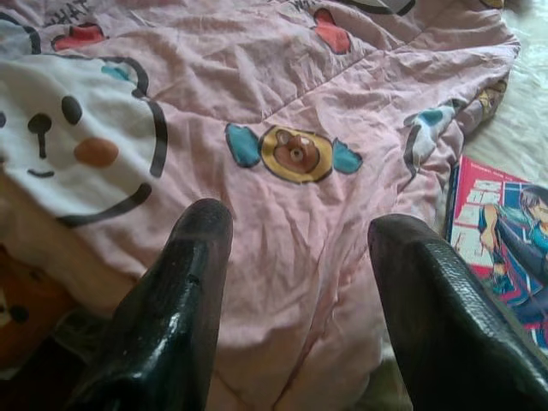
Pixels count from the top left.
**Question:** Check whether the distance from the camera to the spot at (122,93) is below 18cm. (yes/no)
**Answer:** No

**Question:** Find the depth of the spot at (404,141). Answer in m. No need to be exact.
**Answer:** 0.38

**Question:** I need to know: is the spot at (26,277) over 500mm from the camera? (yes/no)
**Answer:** No

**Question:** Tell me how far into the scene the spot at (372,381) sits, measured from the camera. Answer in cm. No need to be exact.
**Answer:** 28

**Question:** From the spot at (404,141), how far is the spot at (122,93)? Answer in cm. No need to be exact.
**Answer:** 29

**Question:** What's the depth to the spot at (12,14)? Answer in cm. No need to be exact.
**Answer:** 41

